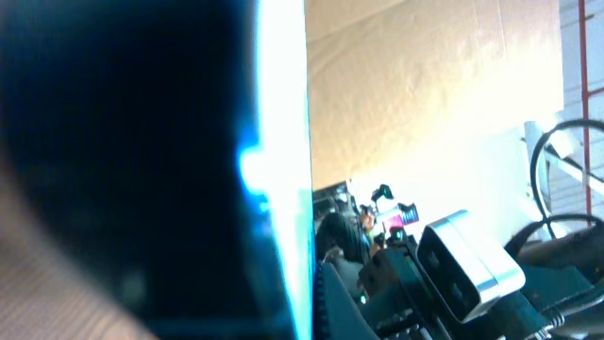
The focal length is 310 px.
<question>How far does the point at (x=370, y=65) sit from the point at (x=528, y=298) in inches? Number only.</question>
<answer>28.1</answer>
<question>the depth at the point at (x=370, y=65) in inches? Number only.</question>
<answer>31.7</answer>
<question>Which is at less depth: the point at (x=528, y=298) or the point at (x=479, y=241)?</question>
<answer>point at (x=479, y=241)</answer>
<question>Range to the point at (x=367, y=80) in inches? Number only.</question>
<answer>32.4</answer>
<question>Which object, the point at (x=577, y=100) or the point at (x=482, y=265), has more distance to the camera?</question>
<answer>point at (x=577, y=100)</answer>
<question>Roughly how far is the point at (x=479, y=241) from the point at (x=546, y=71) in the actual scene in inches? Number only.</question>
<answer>34.5</answer>
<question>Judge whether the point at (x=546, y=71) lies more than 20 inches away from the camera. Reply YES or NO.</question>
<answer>YES.</answer>
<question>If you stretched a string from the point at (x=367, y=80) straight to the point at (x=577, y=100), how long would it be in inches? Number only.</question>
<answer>141.9</answer>
